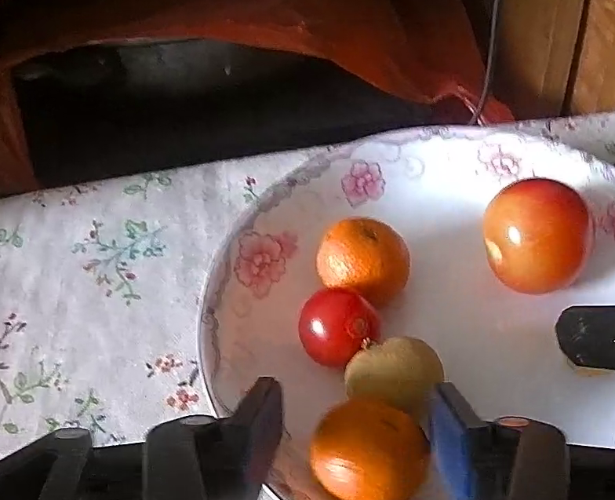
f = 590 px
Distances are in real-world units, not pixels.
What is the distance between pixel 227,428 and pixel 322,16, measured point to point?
Roughly 27.4 cm.

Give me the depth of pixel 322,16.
Roughly 32.1 cm.

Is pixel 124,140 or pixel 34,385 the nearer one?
Pixel 34,385.

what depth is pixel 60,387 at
Roughly 20.8 cm.

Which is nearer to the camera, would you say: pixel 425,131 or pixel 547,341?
Pixel 547,341.

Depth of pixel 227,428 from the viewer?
Roughly 10.6 cm.

